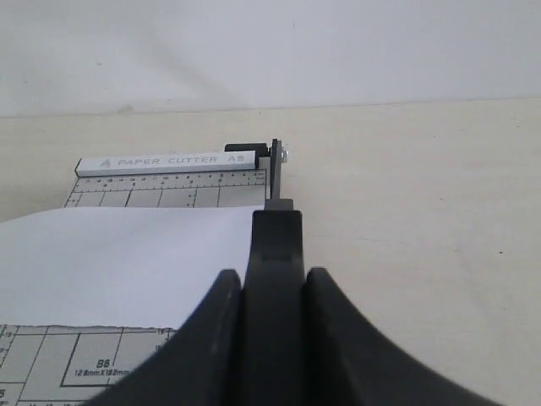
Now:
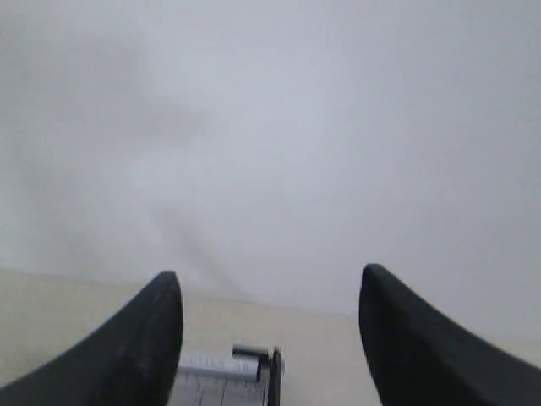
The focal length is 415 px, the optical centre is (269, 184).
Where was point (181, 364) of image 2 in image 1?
[168, 166]
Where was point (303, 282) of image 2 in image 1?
[299, 68]
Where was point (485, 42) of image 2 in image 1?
out of view
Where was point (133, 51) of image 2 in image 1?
out of view
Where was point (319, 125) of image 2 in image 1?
out of view
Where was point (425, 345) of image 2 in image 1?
on the gripper
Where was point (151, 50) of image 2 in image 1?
out of view
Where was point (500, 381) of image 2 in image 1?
on the gripper
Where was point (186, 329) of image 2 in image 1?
[174, 138]
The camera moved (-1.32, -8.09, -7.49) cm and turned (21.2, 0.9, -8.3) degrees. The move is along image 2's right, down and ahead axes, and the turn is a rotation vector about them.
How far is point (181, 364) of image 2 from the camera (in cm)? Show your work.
In image 1: (168, 166)
Lens distortion: small
Corrected for the turn = (168, 166) rotated by (-21.2, -0.9, 8.3) degrees = (148, 308)
Parallax in y = 308 − 364 = -56 px
Pixels from centre = 308 − 184 = 124 px
Depth = (focal length × move down − pixels from centre × move ahead) ÷ parallax = (415 × (-8.09) − 124 × (-7.49)) ÷ (-56) = (-3357.35 − (-928.76)) ÷ (-56) = -2428.59 ÷ (-56) = 43.4 cm
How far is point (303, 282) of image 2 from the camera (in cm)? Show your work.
In image 1: (299, 68)
Lens distortion: small
Corrected for the turn = (299, 68) rotated by (-21.2, -0.9, 8.3) degrees = (296, 229)
Parallax in y = 229 − 282 = -53 px
Pixels from centre = 229 − 184 = 45 px
Depth = (focal length × move down − pixels from centre × move ahead) ÷ parallax = (415 × (-8.09) − 45 × (-7.49)) ÷ (-53) = (-3357.35 − (-337.05)) ÷ (-53) = -3020.3 ÷ (-53) = 57.0 cm
